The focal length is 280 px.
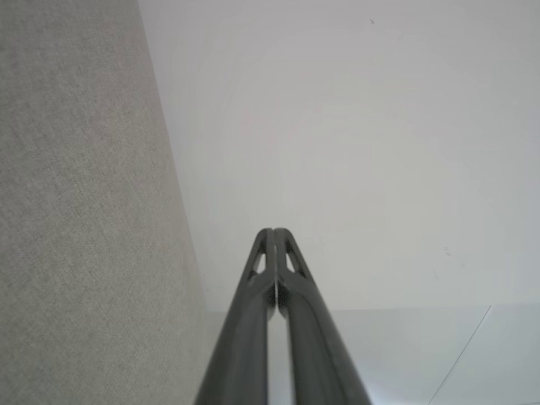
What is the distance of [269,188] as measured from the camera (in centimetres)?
60.8

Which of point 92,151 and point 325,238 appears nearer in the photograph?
point 92,151

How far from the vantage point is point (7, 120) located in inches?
5.86

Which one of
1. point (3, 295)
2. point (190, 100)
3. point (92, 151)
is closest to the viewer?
point (3, 295)

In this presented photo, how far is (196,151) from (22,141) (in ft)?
1.403

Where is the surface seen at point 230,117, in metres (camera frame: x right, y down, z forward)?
(-0.076, -0.164, 0.534)

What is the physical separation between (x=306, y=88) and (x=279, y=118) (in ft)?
0.242

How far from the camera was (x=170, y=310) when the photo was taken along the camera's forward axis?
0.359 m

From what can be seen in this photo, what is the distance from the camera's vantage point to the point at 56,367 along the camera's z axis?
183mm

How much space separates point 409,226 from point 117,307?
58.2cm

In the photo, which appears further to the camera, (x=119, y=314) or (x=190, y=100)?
(x=190, y=100)

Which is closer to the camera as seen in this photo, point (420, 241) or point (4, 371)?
point (4, 371)

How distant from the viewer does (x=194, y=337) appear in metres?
0.464

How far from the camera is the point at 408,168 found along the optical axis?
54.5 centimetres

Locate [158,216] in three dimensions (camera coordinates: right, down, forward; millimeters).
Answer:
(-132, 16, 333)

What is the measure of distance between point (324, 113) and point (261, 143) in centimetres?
13.3

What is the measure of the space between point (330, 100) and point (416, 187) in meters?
0.254

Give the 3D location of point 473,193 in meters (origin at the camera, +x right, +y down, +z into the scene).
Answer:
(0.419, -0.019, 0.562)

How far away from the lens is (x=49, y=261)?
6.94 inches

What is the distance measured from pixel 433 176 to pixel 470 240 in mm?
205

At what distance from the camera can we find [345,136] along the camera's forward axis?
0.532 meters

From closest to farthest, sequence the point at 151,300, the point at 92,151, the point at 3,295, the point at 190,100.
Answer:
the point at 3,295 < the point at 92,151 < the point at 151,300 < the point at 190,100

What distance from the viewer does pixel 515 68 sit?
0.437 meters
